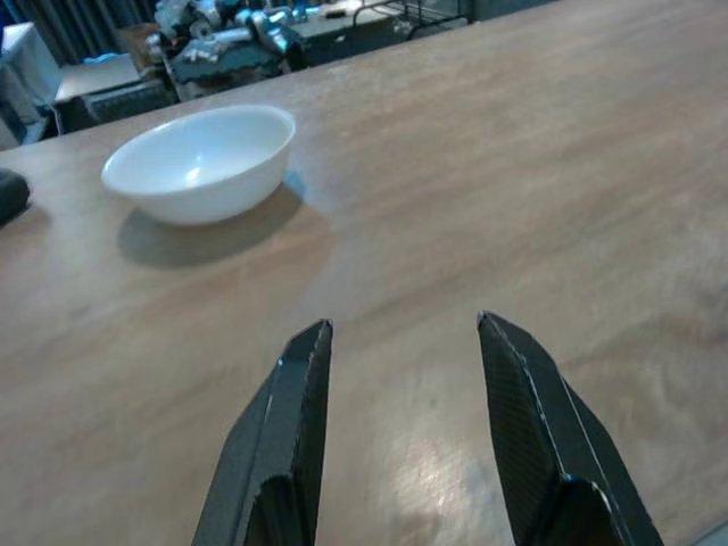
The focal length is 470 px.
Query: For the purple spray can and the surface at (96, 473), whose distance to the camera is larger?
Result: Not found
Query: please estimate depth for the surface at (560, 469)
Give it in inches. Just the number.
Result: 2.6
